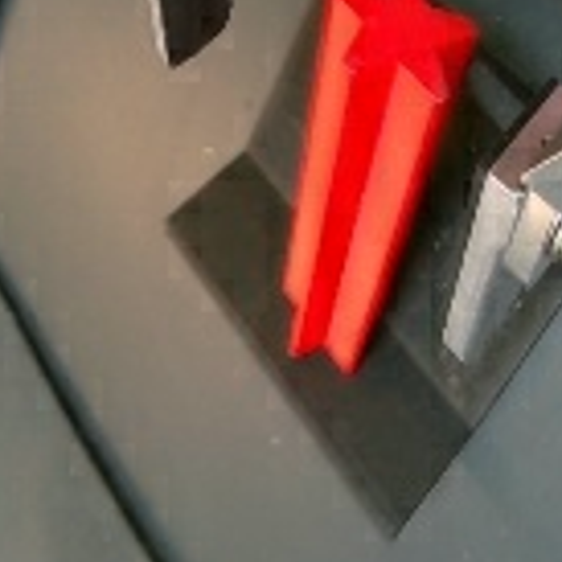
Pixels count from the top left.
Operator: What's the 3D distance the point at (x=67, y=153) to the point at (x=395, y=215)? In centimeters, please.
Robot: about 21.6cm
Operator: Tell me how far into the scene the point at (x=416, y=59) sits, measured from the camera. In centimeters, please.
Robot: about 14.1cm
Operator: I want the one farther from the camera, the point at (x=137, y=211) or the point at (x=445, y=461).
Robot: the point at (x=137, y=211)
